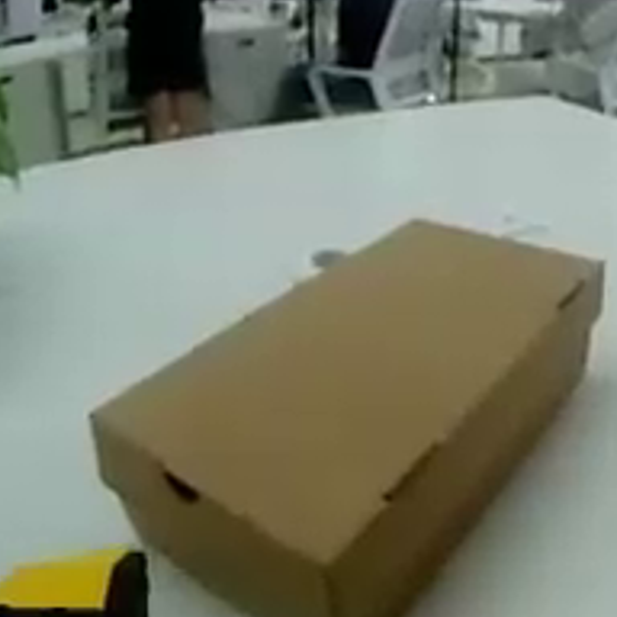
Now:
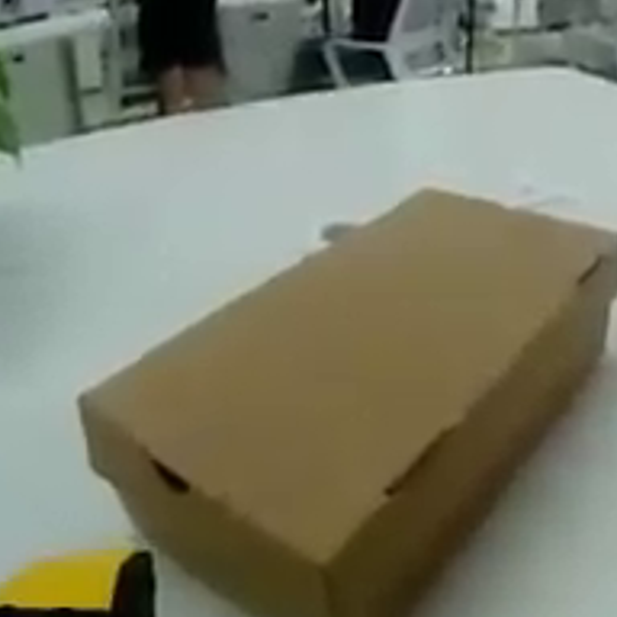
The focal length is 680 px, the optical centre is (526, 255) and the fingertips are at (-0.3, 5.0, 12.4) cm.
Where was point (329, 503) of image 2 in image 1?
[331, 508]
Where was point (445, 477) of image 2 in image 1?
[438, 484]
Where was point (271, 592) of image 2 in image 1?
[268, 595]
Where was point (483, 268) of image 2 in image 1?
[469, 293]
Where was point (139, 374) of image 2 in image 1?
[147, 392]
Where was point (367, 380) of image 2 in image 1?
[363, 398]
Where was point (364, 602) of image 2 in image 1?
[363, 603]
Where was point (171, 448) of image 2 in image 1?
[183, 461]
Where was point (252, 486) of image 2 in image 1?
[258, 495]
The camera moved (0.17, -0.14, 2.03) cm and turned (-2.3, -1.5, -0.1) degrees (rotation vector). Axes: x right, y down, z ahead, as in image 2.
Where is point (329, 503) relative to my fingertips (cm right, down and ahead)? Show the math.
Same point in image 1: (331, 508)
Lens distortion: too large to triangulate
Depth ≈ 22.4 cm
Right of the camera ≈ -7.0 cm
Down from the camera ≈ 8.8 cm
Offset = (right, down, depth) - fingertips = (-7.0, 8.8, 22.4) - (-0.3, 5.0, 12.4) = (-6.7, 3.8, 10.0) cm
Between the fingers? no
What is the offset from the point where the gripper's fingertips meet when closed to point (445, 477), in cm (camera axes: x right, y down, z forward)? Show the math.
Same point in image 1: (438, 484)
Lens distortion: too large to triangulate
Depth ≈ 27.2 cm
Right of the camera ≈ -3.4 cm
Down from the camera ≈ 9.3 cm
Offset = (right, down, depth) - fingertips = (-3.4, 9.3, 27.2) - (-0.3, 5.0, 12.4) = (-3.1, 4.3, 14.8) cm
Between the fingers? no
